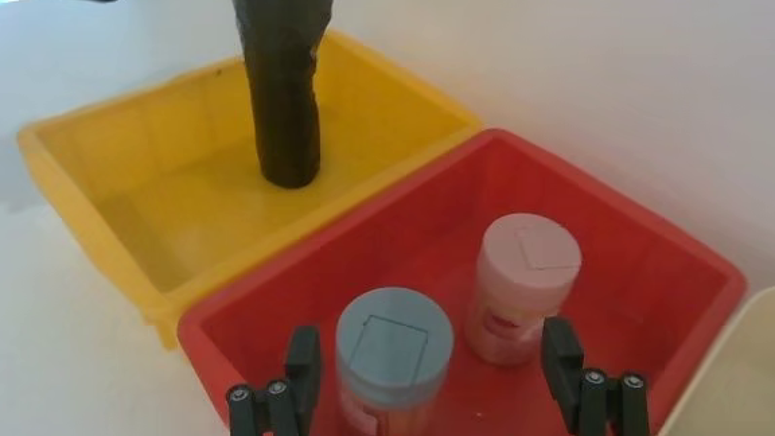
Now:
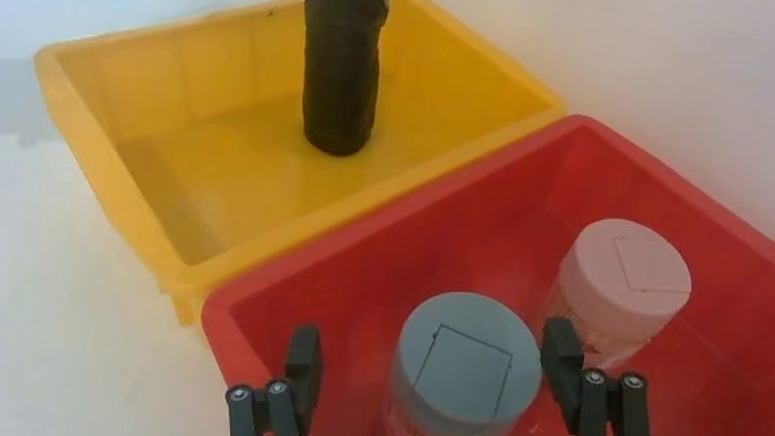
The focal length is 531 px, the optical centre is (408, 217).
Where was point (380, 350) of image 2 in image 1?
hidden
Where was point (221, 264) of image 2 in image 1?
[191, 289]
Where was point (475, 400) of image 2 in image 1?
[398, 367]
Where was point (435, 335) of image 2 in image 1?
[365, 323]
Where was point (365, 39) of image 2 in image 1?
[300, 87]
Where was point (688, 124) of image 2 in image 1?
[592, 125]
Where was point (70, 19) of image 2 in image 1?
[42, 95]
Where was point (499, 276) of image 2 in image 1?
[441, 276]
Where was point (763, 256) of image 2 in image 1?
[652, 230]
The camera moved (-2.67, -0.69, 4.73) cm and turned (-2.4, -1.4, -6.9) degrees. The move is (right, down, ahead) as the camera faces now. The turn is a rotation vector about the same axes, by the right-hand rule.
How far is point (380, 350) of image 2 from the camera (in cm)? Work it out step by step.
Same point in image 1: hidden, so can't triangulate
Depth ≈ 26.8 cm
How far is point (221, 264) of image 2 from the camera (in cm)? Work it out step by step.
Same point in image 1: (191, 289)
Lens distortion: small
Without the rotation = (191, 289) rotated by (2.4, 1.4, 6.9) degrees = (201, 241)
Disparity in y = 241 − 264 = -23 px
Pixels from centre = 241 − 217 = 24 px
Depth = (focal length × move down − pixels from centre × move ahead) / disparity = (531 × (-0.69) − 24 × 4.73) / (-23) = (-366.39 − 113.52) / (-23) = -479.91 / (-23) = 20.9 cm
